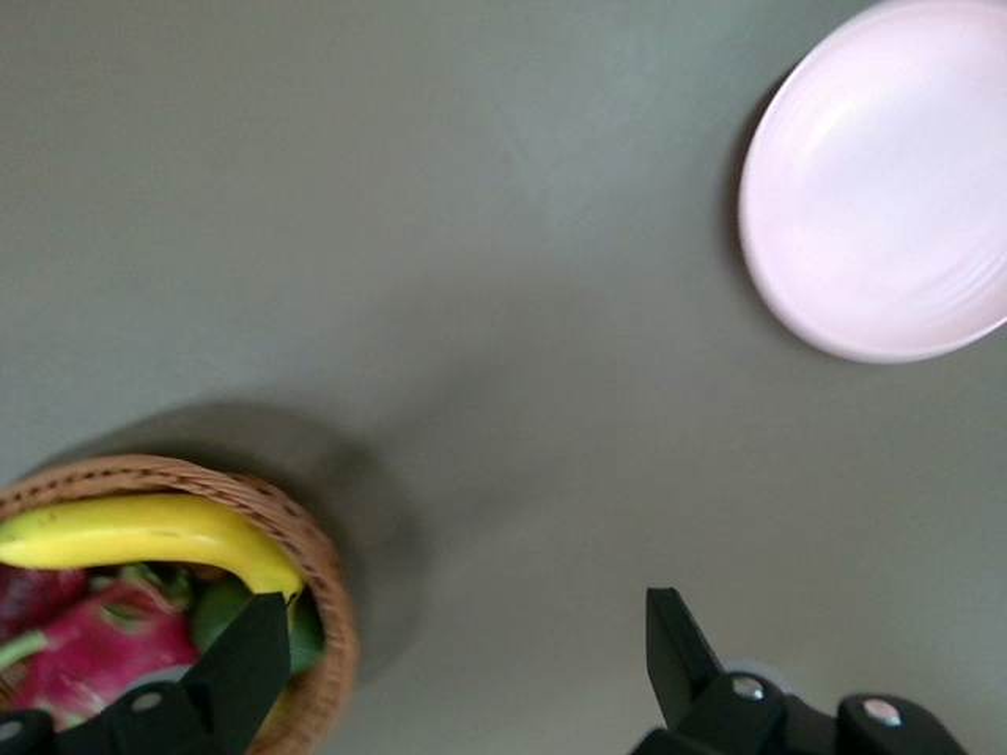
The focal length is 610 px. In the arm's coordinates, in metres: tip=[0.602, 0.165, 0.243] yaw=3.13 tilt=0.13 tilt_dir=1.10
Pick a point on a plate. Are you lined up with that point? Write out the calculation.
Plate: pixel (872, 200)
Where the gripper would land: (508, 382)
Gap right in the picture ≈ 0.219 m
Gap up in the picture ≈ 0.115 m
Picture right, in the arm's axes = (cos(yaw), sin(yaw)) = (cos(3.13), sin(3.13)) = (-1.000, 0.012)
Picture up, in the arm's axes = (-sin(yaw), cos(yaw)) = (-0.012, -1.000)
Move = gap right × picture right + gap up × picture up = 0.219 × (-1.000, 0.012) + 0.115 × (-0.012, -1.000) = (-0.220, -0.112) m
Target = tip + move = (0.602, 0.165) + (-0.220, -0.112) = (0.382, 0.053) m
Length of the move = √((-0.220)² + (-0.112)²) = 0.247 m
Lined up (within 0.02 m)? 0.247 ≥ 0.02, so no
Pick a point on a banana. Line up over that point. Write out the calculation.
Banana: pixel (151, 526)
Where the gripper would land: (508, 382)
Gap right in the picture ≈ -0.219 m
Gap up in the picture ≈ -0.077 m
Picture right, in the arm's axes = (cos(yaw), sin(yaw)) = (cos(3.13), sin(3.13)) = (-1.000, 0.012)
Picture up, in the arm's axes = (-sin(yaw), cos(yaw)) = (-0.012, -1.000)
Move = gap right × picture right + gap up × picture up = -0.219 × (-1.000, 0.012) + (-0.077) × (-0.012, -1.000) = (0.220, 0.074) m
Target = tip + move = (0.602, 0.165) + (0.220, 0.074) = (0.822, 0.239) m
Length of the move = √(0.220² + 0.074²) = 0.232 m
Lined up before the move (within 0.02 m)? 0.232 ≥ 0.02, so no
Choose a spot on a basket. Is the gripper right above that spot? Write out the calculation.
Basket: pixel (306, 714)
Where the gripper would land: (508, 382)
Gap right in the picture ≈ -0.135 m
Gap up in the picture ≈ -0.214 m
Picture right, in the arm's axes = (cos(yaw), sin(yaw)) = (cos(3.13), sin(3.13)) = (-1.000, 0.012)
Picture up, in the arm's axes = (-sin(yaw), cos(yaw)) = (-0.012, -1.000)
Move = gap right × picture right + gap up × picture up = -0.135 × (-1.000, 0.012) + (-0.214) × (-0.012, -1.000) = (0.138, 0.212) m
Target = tip + move = (0.602, 0.165) + (0.138, 0.212) = (0.740, 0.377) m
Length of the move = √(0.138² + 0.212²) = 0.253 m
Lined up (within 0.02 m)? 0.253 ≥ 0.02, so no
